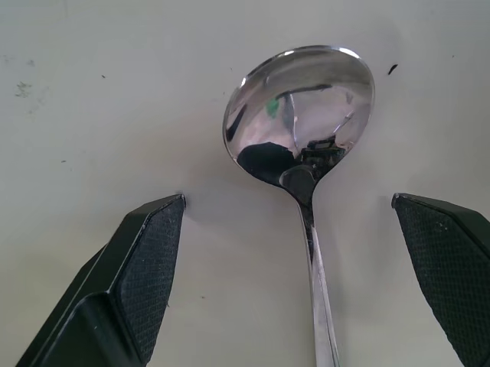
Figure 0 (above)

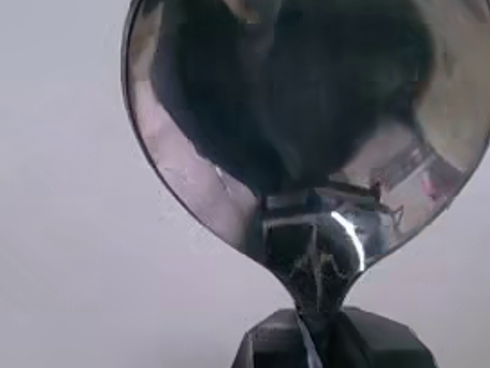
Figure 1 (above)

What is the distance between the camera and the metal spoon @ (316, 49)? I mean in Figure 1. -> 3.8 inches
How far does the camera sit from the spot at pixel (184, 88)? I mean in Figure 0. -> 3.7 inches
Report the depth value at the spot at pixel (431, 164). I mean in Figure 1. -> 3.9 inches
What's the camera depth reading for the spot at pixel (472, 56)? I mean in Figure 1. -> 3.8 inches
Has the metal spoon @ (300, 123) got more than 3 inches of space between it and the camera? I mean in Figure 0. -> yes
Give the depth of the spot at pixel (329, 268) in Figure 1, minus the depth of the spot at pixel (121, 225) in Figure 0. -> 0.9 inches
